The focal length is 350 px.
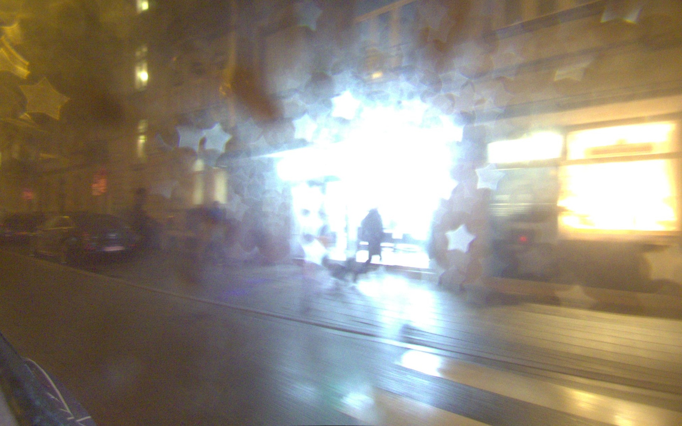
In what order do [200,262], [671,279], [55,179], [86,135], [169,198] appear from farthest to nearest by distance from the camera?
[55,179] > [86,135] > [169,198] > [200,262] > [671,279]

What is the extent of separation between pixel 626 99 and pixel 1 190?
1721 inches

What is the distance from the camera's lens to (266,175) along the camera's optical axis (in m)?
10.9

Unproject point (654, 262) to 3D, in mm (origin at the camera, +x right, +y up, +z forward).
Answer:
(5001, -773, 5553)

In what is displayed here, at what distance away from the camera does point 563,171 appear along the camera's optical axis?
6292 mm

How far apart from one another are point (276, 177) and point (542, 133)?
6957 mm

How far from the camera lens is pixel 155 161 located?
15.3 metres

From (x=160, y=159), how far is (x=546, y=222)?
14.4m

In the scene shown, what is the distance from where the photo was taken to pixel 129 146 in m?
17.1

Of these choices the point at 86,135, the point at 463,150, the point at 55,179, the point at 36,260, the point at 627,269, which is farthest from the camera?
the point at 55,179

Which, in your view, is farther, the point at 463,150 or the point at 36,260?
the point at 36,260

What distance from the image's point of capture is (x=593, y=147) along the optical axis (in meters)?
6.05

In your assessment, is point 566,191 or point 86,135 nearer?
point 566,191

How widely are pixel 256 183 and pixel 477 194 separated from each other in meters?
6.75

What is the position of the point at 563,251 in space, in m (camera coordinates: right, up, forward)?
(4.03, -0.68, 6.26)

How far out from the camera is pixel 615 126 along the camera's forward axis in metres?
5.95

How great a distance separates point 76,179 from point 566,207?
24.7 m

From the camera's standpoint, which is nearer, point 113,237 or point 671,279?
point 671,279

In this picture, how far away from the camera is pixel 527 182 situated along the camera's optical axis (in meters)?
6.62

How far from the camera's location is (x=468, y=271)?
719 cm

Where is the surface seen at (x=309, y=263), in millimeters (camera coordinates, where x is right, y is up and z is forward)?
(-731, -1402, 9825)

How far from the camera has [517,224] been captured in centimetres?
672

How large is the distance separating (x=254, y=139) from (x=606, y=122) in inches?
356
